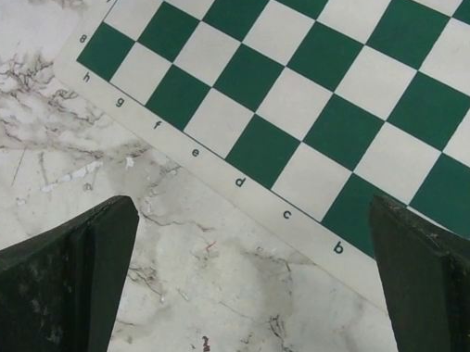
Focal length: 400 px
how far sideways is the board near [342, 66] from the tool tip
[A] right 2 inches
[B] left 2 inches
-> A
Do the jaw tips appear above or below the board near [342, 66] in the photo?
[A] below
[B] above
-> A
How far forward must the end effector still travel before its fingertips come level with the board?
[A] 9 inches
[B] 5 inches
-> B
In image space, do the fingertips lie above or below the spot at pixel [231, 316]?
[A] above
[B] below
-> A
